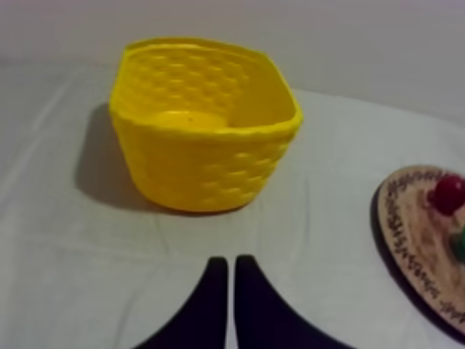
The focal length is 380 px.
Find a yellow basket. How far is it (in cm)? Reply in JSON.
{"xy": [204, 110], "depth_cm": 55.2}
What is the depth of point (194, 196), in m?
0.379
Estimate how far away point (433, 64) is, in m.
0.663
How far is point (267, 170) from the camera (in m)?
0.389
